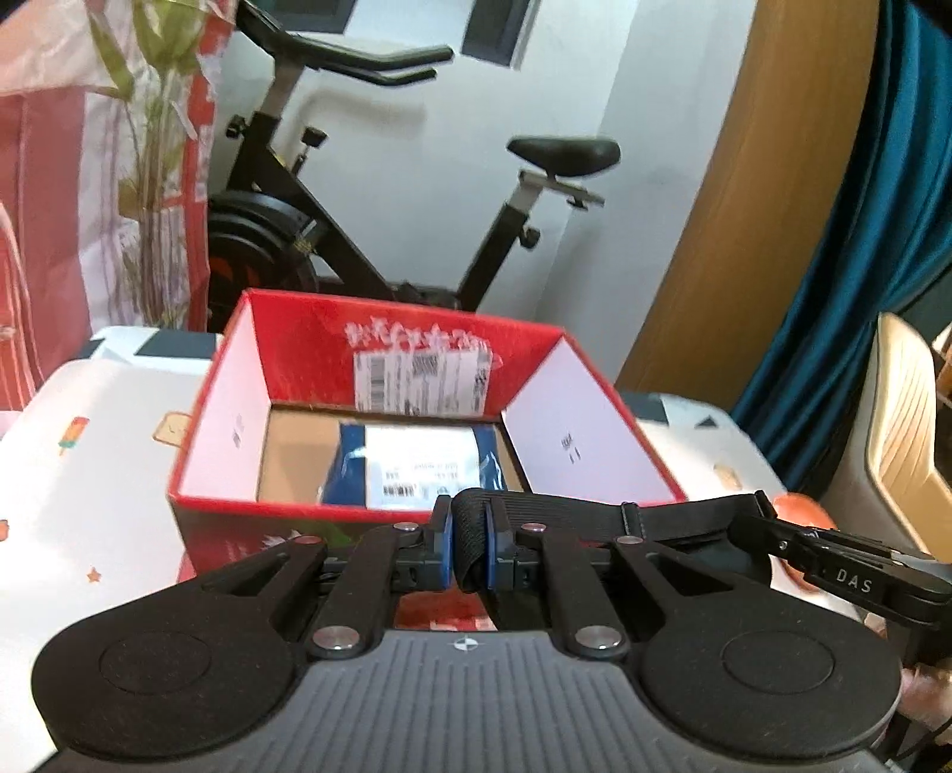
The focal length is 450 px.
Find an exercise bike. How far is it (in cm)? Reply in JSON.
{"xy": [266, 221], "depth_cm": 82.0}
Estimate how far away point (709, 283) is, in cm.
71.9
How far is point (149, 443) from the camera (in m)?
0.332
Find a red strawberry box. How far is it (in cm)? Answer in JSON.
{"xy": [298, 366], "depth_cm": 38.7}
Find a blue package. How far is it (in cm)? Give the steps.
Position in the image: (385, 468)
Opposite edges: (331, 467), (500, 467)
Apparent size = 500 − 331 = 169 px
Real size ≈ 13.8 cm
Distance = focal length × real size / apparent size = 450 × 13.8 / 169 = 36.7 cm
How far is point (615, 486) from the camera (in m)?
0.325
